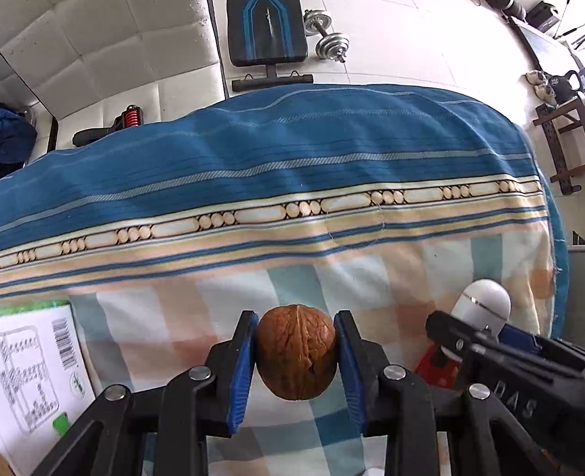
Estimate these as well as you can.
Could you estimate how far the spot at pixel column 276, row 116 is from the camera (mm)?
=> Around 168 mm.
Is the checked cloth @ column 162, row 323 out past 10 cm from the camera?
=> Yes.
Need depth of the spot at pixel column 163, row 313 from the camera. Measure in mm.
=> Depth: 161 mm.
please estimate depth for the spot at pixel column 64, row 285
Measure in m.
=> Roughly 0.149 m from the viewpoint.
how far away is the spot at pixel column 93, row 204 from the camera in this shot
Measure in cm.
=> That's 15.5 cm.
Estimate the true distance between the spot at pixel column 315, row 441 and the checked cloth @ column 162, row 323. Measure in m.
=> The distance is about 0.134 m.
